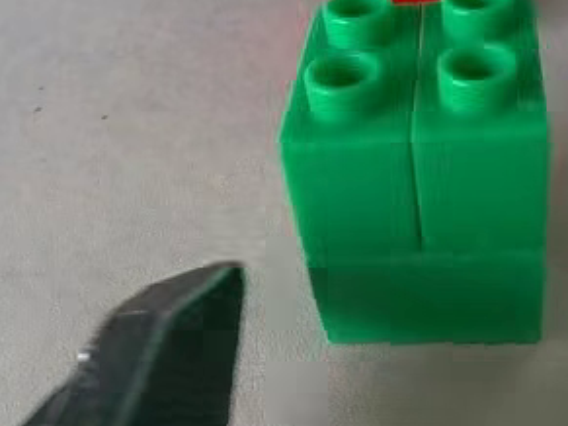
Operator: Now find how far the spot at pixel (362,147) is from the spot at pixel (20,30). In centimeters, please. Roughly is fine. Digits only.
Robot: 15
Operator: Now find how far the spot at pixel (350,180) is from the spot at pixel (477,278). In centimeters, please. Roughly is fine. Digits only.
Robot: 2
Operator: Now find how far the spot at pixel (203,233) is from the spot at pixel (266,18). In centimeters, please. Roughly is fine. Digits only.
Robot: 7
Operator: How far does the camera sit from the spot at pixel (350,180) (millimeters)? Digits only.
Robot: 96
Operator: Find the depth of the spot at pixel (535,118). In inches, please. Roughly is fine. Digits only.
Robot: 3
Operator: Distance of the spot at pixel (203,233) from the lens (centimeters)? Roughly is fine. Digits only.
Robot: 14
